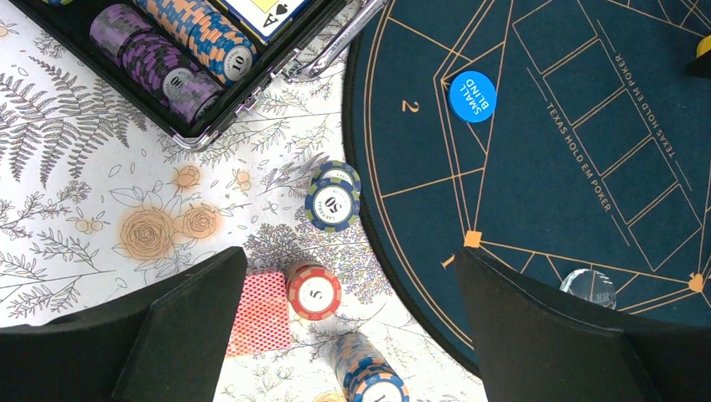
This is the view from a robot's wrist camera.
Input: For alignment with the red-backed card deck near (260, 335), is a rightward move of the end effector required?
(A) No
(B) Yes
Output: (A)
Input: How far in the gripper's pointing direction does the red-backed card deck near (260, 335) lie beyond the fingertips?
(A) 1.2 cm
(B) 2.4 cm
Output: (B)
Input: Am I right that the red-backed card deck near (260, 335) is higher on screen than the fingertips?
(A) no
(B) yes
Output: (A)
